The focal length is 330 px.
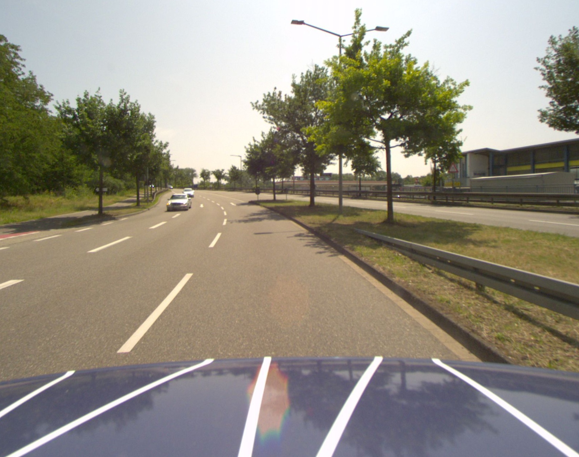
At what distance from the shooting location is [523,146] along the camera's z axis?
112 ft

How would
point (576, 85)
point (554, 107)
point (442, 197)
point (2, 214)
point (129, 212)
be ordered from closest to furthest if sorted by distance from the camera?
point (576, 85), point (554, 107), point (2, 214), point (129, 212), point (442, 197)

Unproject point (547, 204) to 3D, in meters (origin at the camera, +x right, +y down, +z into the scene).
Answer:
(15.17, -1.56, 20.49)

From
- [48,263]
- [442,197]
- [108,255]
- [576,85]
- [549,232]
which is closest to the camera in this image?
[48,263]

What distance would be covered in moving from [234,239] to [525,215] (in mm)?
13933

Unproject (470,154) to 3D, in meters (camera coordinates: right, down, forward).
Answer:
(20.48, -8.63, 38.37)

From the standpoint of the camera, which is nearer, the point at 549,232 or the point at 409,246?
the point at 409,246

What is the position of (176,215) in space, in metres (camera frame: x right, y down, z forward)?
(-7.90, -0.92, 22.28)

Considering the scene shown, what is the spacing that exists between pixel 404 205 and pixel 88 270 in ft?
70.2

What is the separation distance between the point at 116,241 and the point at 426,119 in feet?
39.9

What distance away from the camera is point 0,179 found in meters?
24.3

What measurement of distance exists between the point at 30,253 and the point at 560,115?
75.3ft

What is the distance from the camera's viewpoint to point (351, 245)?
349 inches

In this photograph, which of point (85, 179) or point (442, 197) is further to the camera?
point (85, 179)

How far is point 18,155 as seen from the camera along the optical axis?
73.6 feet

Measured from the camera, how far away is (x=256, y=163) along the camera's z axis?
115 ft

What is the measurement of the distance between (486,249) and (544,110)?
13301 millimetres

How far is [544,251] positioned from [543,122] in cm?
1218

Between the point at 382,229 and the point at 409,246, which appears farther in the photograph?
the point at 382,229

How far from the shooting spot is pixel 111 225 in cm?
1760

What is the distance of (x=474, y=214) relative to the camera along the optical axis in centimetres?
1745

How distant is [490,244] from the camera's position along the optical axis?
8513mm

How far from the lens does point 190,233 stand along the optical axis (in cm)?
1335
